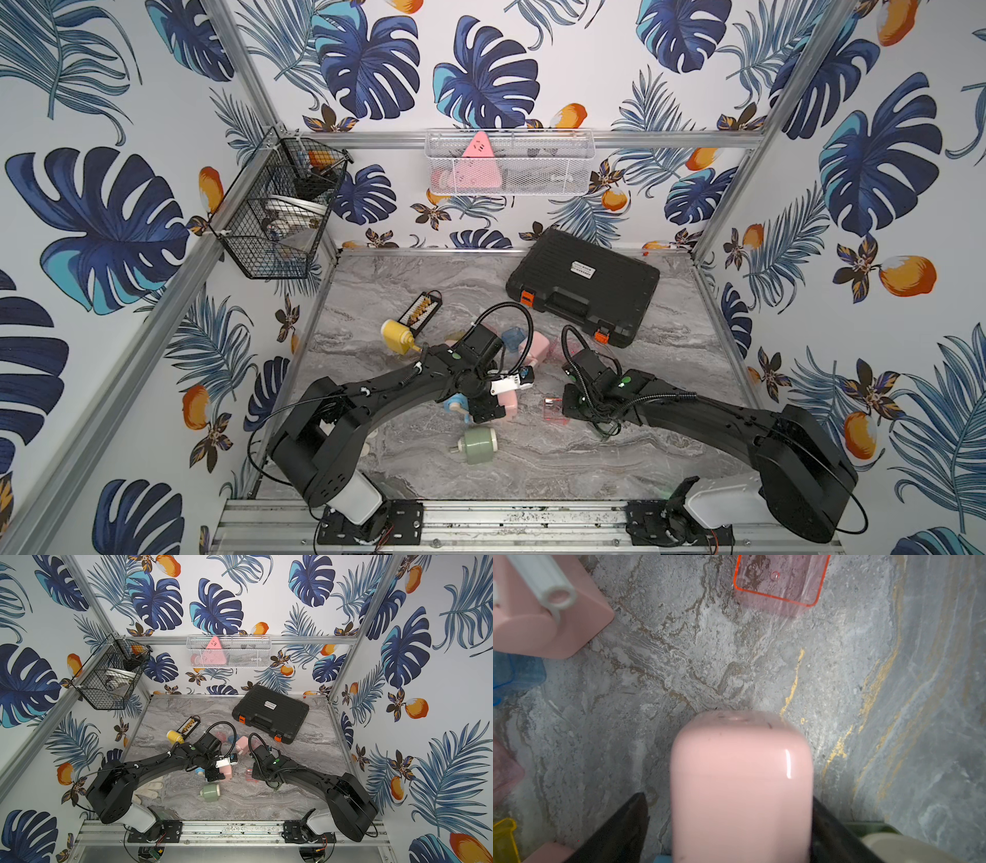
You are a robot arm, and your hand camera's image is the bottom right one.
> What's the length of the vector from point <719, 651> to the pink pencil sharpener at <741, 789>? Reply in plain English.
~98 millimetres
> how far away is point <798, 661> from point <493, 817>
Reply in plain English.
Around 270 millimetres.
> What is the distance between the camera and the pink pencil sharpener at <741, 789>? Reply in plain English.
About 68 millimetres.
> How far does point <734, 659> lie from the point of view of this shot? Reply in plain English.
About 140 millimetres from the camera.
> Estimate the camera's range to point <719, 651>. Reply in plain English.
About 139 millimetres from the camera.
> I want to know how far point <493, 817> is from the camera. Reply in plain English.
Roughly 149 millimetres.
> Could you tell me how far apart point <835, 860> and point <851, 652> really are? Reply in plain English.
It comes to 119 millimetres.
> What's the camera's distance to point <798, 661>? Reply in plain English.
Its depth is about 142 millimetres.
